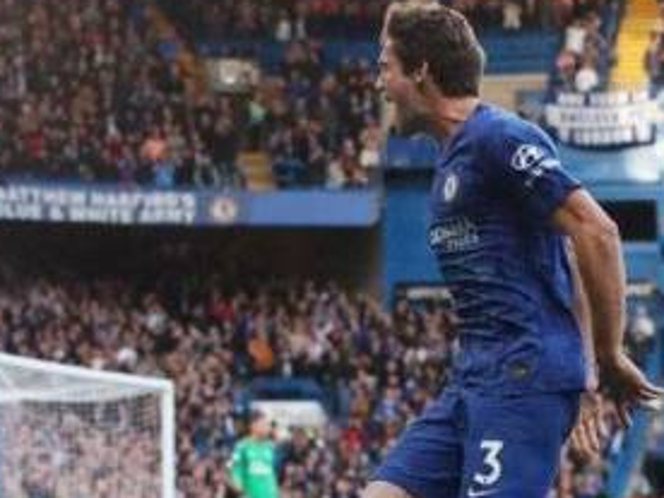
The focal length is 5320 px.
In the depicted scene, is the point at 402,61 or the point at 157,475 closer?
the point at 402,61

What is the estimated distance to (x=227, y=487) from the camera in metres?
72.4

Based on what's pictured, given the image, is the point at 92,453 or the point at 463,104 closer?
the point at 463,104

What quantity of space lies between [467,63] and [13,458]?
164ft

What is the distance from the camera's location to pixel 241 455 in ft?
205

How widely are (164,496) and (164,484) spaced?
169 millimetres

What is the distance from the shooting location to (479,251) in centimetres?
1677

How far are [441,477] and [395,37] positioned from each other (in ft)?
4.68

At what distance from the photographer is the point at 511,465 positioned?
53.8 feet

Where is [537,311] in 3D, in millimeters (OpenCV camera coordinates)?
(643, 196, 16664)

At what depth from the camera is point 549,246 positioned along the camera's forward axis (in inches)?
662

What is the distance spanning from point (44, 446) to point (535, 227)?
5212cm

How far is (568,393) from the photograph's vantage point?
54.7 feet

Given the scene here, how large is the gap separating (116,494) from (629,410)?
55.1m

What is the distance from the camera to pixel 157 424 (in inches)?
3019

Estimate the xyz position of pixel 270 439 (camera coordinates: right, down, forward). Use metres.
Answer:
(-0.81, 2.52, 70.54)

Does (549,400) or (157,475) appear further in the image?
(157,475)

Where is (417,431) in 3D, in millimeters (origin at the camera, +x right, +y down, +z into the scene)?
(277, 593, 17274)

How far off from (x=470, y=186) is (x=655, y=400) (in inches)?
35.0

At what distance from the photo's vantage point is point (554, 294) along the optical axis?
1674 centimetres

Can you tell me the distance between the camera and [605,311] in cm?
1623
